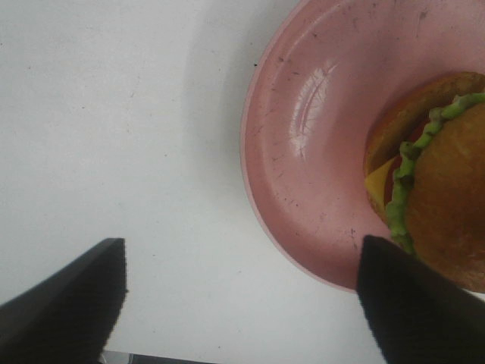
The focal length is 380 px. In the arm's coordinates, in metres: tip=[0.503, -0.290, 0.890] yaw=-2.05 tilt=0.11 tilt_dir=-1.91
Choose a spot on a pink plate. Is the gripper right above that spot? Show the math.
Pink plate: pixel (303, 152)
Where the gripper would land: (216, 143)
Offset right in the picture ≈ 0.057 m
Offset up in the picture ≈ -0.004 m
Picture right, in the arm's axes = (cos(yaw), sin(yaw)) = (cos(-2.05), sin(-2.05)) = (-0.461, -0.887)
Picture up, in the arm's axes = (-sin(yaw), cos(yaw)) = (0.887, -0.461)
Move = offset right × picture right + offset up × picture up = 0.057 × (-0.461, -0.887) + (-0.004) × (0.887, -0.461) = (-0.030, -0.049) m
Target = tip + move = (0.503, -0.290) + (-0.030, -0.049) = (0.473, -0.339) m
Distance to move = √((-0.030)² + (-0.049)²) = 0.057 m
Lined up (within 0.02 m)? 0.057 ≥ 0.02, so no
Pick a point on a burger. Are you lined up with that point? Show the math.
Burger: pixel (447, 174)
Where the gripper would land: (216, 143)
Offset right in the picture ≈ 0.103 m
Offset up in the picture ≈ 0.007 m, after correcting for the viewing angle (in raw pixels, the point is below the landing spot)
Picture right, in the arm's axes = (cos(yaw), sin(yaw)) = (cos(-2.05), sin(-2.05)) = (-0.461, -0.887)
Picture up, in the arm's axes = (-sin(yaw), cos(yaw)) = (0.887, -0.461)
Move = offset right × picture right + offset up × picture up = 0.103 × (-0.461, -0.887) + 0.007 × (0.887, -0.461) = (-0.041, -0.095) m
Target = tip + move = (0.503, -0.290) + (-0.041, -0.095) = (0.462, -0.385) m
Distance to move = √((-0.041)² + (-0.095)²) = 0.103 m
Lined up (within 0.02 m)? 0.103 ≥ 0.02, so no
